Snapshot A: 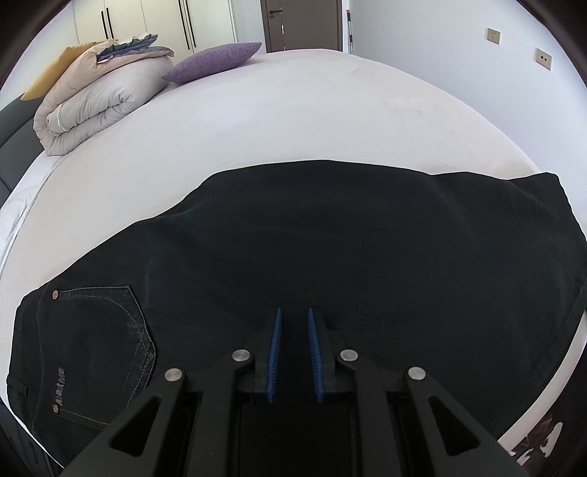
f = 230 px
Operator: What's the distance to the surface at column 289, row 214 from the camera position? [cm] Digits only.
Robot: 15.5
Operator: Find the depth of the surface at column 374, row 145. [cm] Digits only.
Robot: 22.6
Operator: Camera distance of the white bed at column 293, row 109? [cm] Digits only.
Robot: 29.6
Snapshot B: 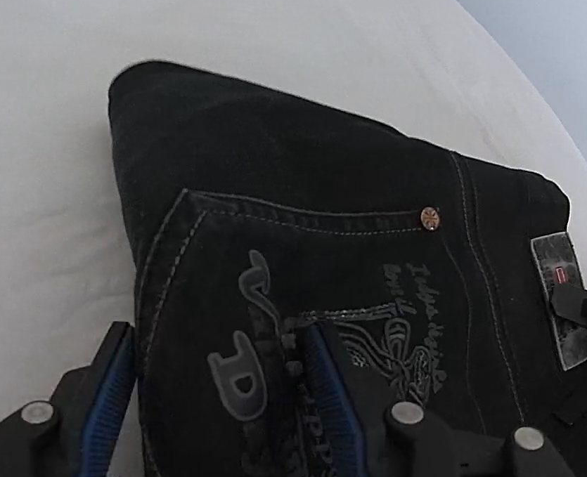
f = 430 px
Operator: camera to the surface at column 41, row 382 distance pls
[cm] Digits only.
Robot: 10.0
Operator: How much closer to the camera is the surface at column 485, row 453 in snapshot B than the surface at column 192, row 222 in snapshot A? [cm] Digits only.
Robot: 8.6
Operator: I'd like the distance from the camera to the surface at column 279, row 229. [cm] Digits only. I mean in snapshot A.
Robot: 14.9
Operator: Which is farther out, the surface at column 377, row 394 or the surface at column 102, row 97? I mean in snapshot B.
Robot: surface at column 102, row 97
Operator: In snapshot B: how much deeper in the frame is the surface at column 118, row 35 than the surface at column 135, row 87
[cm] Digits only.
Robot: 6.0
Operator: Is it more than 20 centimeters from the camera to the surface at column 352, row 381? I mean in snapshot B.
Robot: no
